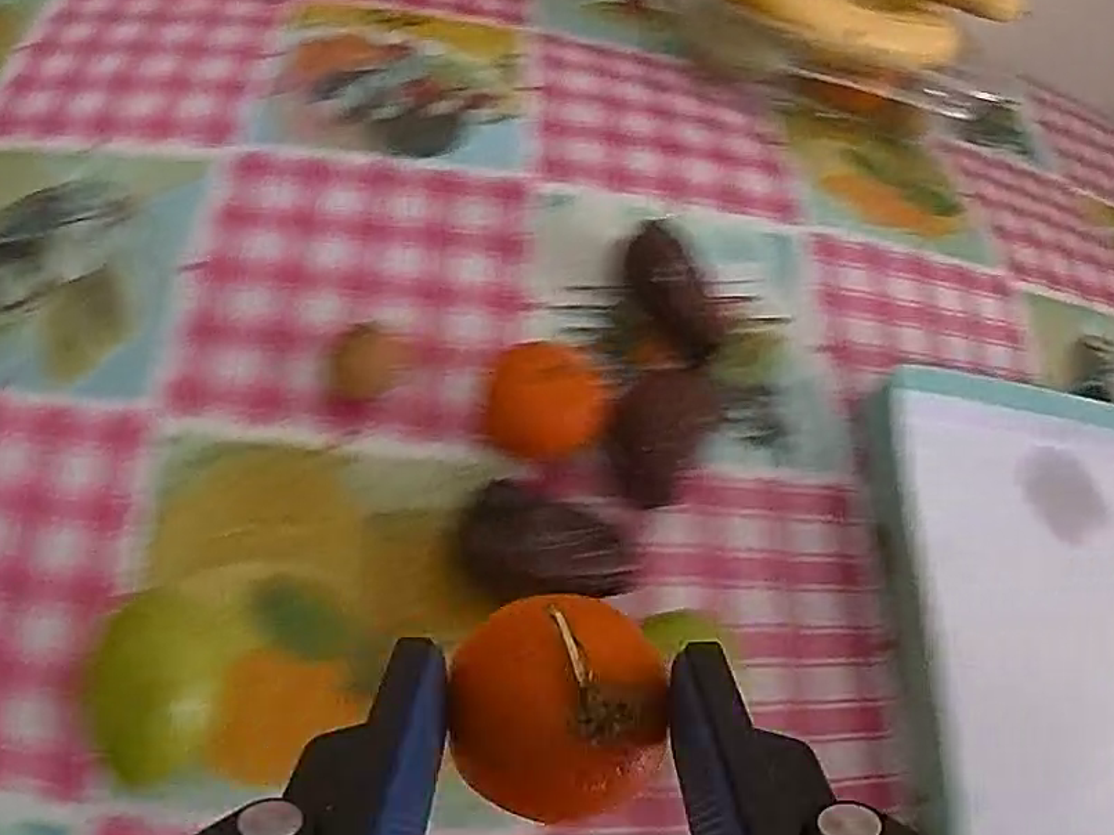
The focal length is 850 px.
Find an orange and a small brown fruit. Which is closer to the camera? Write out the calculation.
Orange: pixel (559, 705), depth ≈ 11.0 cm
Small brown fruit: pixel (368, 361), depth ≈ 25.8 cm
Depths: 11.0 < 25.8
Closer to the camera: orange
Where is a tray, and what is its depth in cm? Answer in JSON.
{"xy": [1087, 514], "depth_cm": 32.5}
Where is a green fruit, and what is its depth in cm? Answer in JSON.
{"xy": [155, 687], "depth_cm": 18.3}
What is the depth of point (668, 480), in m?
0.264
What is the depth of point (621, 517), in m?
0.274
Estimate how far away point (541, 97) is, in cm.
36.4
